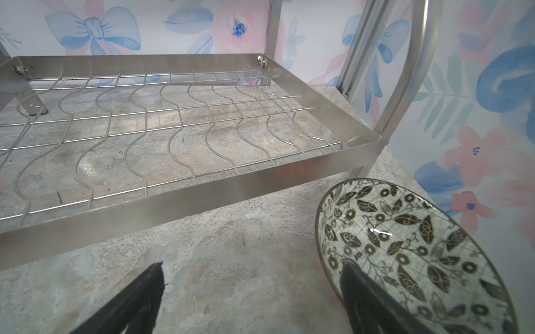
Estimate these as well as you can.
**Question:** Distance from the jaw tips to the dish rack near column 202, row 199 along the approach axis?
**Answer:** Approx. 0.053 metres

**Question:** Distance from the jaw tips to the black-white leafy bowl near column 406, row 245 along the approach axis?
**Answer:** Approx. 0.056 metres

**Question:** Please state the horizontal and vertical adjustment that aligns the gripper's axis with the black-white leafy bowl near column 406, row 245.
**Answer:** Right by 0.138 metres; down by 0.045 metres

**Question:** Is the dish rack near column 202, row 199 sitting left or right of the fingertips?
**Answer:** Left

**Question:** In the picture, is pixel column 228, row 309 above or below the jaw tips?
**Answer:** Below

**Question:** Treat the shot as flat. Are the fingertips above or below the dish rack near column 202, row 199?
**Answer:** Below

